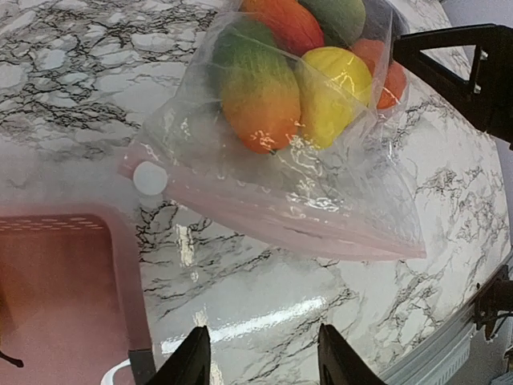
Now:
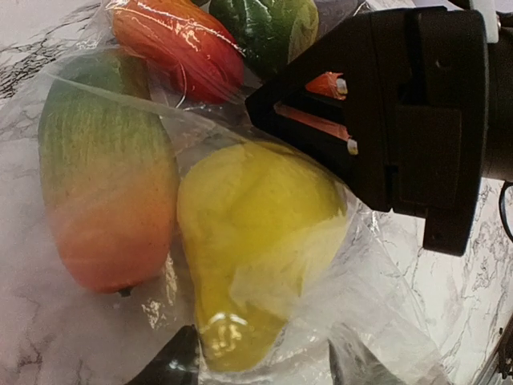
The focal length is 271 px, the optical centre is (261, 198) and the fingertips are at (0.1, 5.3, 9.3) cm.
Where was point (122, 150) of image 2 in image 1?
[281, 77]
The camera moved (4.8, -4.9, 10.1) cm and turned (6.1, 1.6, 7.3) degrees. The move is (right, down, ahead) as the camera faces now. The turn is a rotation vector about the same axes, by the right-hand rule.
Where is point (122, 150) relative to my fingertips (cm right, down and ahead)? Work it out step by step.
Match in image 1: (281, 77)
Lens distortion: too large to triangulate
Depth: about 8.5 cm
Right of the camera: about -4.8 cm
Down from the camera: about -1.7 cm
Offset = (right, down, depth) - fingertips = (-4.8, -1.7, 8.5) - (0.1, 5.3, 9.3) = (-4.9, -7.0, -0.8) cm
Is that point where the fingertips would close? no
